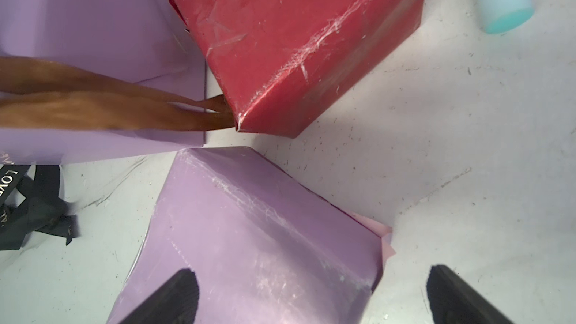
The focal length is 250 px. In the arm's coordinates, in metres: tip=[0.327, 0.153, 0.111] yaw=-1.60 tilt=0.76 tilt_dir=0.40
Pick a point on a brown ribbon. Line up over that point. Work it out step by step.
Brown ribbon: pixel (66, 97)
Going straight down, the gripper lands at: (326, 267)
Offset right in the image: about -0.127 m
Offset up in the image: about 0.076 m
Image right, in the arm's axes = (cos(yaw), sin(yaw)) = (cos(-1.60), sin(-1.60)) = (-0.029, -1.000)
Image up, in the arm's axes = (-sin(yaw), cos(yaw)) = (1.000, -0.029)
Move = offset right * image right + offset up * image up = -0.127 * (-0.029, -1.000) + 0.076 * (1.000, -0.029) = (0.080, 0.125) m
Target = tip + move = (0.327, 0.153) + (0.080, 0.125) = (0.407, 0.278) m
Distance to move = sqrt(0.080^2 + 0.125^2) = 0.148 m
Lined up already (within 0.02 m)? 0.148 >= 0.02, so no
